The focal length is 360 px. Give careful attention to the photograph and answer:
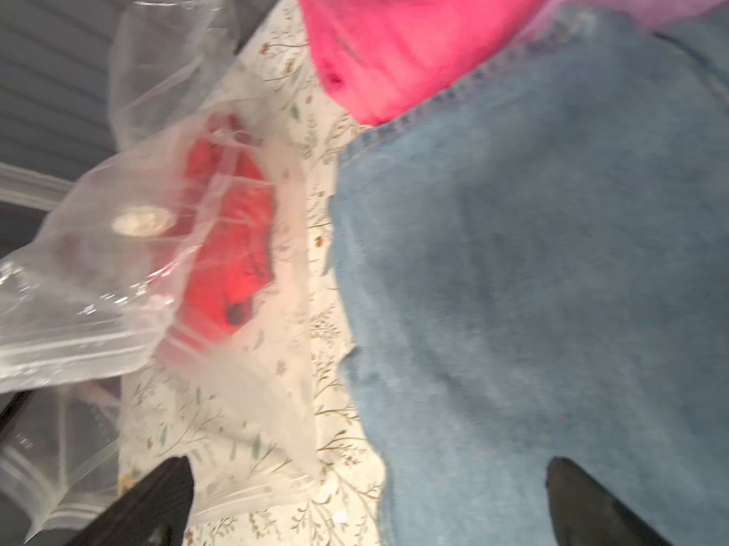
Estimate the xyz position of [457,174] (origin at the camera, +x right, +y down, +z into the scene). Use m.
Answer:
(0.052, -0.052, 0.201)

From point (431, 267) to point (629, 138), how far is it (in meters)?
0.10

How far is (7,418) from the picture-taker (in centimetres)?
31.1

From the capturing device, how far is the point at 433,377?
0.20 meters

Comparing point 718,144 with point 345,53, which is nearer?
point 718,144

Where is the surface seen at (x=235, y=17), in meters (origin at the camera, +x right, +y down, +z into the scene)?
(-0.179, -0.333, 0.510)

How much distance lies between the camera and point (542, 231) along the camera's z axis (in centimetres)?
16.9

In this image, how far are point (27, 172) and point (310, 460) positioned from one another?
0.78 meters

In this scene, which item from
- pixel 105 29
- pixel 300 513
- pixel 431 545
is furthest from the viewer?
pixel 105 29

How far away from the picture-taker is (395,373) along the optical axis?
0.21m

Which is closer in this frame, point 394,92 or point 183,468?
point 183,468

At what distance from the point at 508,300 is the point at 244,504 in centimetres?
36.0

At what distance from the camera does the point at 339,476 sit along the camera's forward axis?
1.005 ft

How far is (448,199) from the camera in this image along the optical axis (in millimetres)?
202

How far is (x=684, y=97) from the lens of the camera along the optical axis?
139 millimetres

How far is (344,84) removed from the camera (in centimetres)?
26.0

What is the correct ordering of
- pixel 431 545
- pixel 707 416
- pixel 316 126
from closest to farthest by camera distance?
pixel 707 416
pixel 431 545
pixel 316 126

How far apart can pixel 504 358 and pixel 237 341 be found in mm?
349

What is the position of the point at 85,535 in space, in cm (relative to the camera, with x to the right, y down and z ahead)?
(-5.3, 4.6, 6.9)

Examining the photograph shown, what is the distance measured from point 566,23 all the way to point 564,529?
205 mm

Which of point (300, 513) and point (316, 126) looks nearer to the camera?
point (300, 513)

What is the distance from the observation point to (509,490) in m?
0.17

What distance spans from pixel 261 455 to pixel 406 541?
0.718 feet
